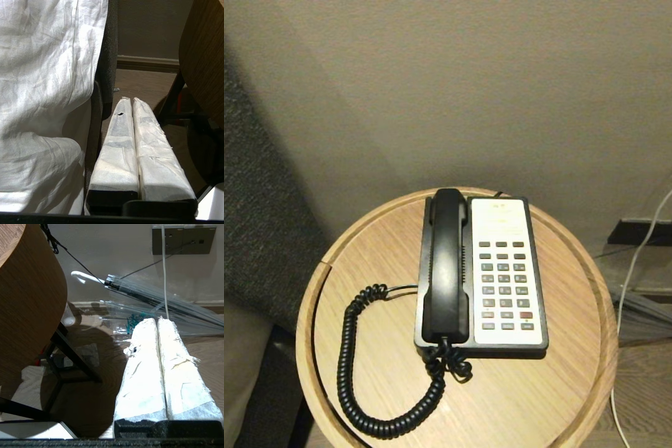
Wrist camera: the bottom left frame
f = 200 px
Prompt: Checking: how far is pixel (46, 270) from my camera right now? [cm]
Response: 34.1 centimeters.

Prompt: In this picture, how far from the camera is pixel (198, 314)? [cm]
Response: 71.5 centimeters.

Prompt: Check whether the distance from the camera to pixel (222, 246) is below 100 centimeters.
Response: Yes.

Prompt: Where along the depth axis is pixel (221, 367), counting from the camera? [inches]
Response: 27.9 inches.

